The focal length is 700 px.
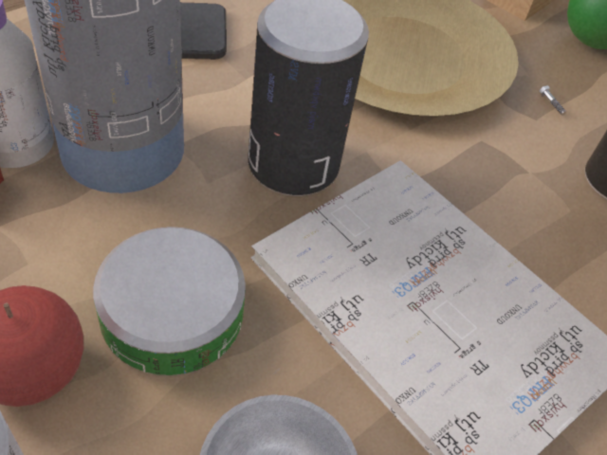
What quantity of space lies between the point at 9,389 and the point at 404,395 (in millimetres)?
205

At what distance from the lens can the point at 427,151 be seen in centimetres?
52.8

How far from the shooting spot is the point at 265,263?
43.8cm

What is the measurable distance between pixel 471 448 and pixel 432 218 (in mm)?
156

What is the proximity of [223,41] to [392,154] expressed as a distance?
172 millimetres

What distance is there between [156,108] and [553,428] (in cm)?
29.3

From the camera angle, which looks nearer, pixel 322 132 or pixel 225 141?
pixel 322 132

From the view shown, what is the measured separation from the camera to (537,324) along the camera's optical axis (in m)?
0.425

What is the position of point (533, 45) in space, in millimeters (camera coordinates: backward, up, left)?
(-628, 161, -202)

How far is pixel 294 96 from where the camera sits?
413 mm

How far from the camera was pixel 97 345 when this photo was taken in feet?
1.302

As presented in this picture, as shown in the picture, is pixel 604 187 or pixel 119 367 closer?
pixel 119 367

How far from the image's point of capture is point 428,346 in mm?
407

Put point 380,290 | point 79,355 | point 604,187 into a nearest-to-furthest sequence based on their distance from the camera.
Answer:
point 79,355
point 380,290
point 604,187

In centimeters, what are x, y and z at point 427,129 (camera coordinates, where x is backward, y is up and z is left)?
(-54.4, 7.6, -9.5)

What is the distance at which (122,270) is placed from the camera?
389 mm

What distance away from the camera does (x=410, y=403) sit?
0.383 metres

